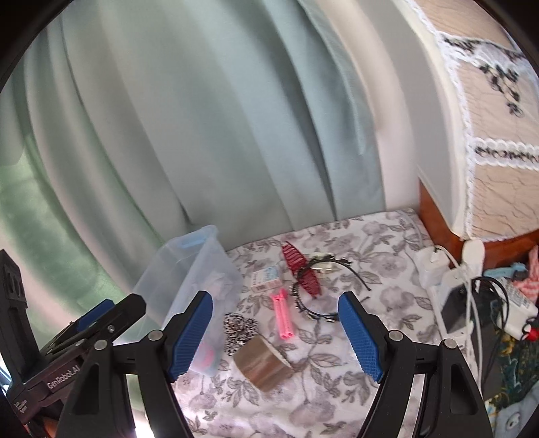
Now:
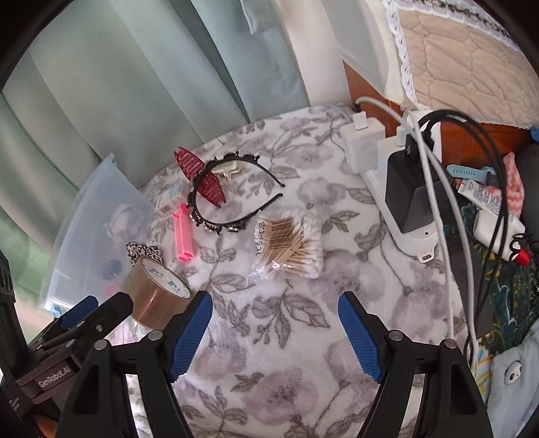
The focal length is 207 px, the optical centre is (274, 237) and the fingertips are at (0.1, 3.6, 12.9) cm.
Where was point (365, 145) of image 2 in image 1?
[434, 273]
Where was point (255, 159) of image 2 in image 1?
[349, 264]
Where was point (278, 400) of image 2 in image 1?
out of view
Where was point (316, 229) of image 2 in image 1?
[392, 327]
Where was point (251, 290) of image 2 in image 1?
[344, 366]
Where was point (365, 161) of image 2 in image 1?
[431, 281]
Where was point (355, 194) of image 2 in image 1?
[420, 302]
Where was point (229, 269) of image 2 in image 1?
[326, 350]
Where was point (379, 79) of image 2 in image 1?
[450, 215]
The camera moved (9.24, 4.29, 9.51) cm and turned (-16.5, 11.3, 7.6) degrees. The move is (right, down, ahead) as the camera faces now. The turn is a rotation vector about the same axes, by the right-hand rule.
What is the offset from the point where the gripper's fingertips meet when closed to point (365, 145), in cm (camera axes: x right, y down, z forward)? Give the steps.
Match in image 1: (434, 273)
Lens distortion: too large to triangulate
Depth ≈ 17.7 cm
Right of the camera ≈ 9.0 cm
Down from the camera ≈ -9.2 cm
Offset = (right, down, depth) − fingertips = (9.0, -9.2, 17.7) − (0.1, 3.6, 12.9) = (8.9, -12.8, 4.8) cm
Between the fingers? no
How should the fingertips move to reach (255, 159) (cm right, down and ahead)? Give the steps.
Match in image 1: (349, 264)
Lens distortion: too large to triangulate
Depth ≈ 29.3 cm
Right of the camera ≈ -2.8 cm
Down from the camera ≈ -11.6 cm
Offset = (right, down, depth) − fingertips = (-2.8, -11.6, 29.3) − (0.1, 3.6, 12.9) = (-2.9, -15.2, 16.4) cm
Between the fingers? no
